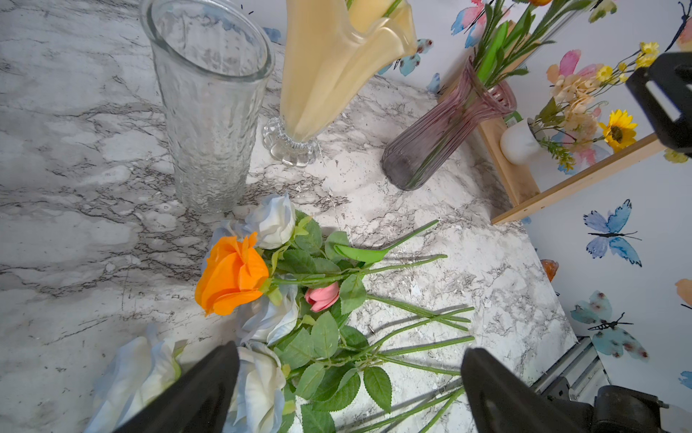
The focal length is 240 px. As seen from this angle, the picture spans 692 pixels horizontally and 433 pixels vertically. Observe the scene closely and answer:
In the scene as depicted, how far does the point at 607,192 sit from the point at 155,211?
2.867ft

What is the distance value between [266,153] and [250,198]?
0.253 feet

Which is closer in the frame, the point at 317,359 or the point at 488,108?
the point at 317,359

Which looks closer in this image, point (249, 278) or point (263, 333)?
point (249, 278)

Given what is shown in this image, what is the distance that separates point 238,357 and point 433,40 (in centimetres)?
71.3

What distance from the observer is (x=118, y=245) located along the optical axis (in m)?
0.250

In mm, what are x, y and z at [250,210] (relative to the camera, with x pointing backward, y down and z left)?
(-329, -13, 134)

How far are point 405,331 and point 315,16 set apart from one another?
0.376m

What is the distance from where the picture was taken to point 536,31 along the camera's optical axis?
281 mm

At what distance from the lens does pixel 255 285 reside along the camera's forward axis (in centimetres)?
18.4

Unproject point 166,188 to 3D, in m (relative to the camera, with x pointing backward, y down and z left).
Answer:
(-0.290, -0.036, 0.219)

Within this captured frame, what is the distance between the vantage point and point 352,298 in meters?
0.281

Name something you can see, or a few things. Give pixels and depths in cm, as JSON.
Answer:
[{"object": "small pink tulip bud", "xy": [321, 296], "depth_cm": 25.5}]

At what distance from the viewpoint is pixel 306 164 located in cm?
39.9

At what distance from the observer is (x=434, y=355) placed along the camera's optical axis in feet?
1.239

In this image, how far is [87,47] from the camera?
0.309 meters

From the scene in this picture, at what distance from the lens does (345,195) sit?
0.415 m

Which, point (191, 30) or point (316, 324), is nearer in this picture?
point (191, 30)
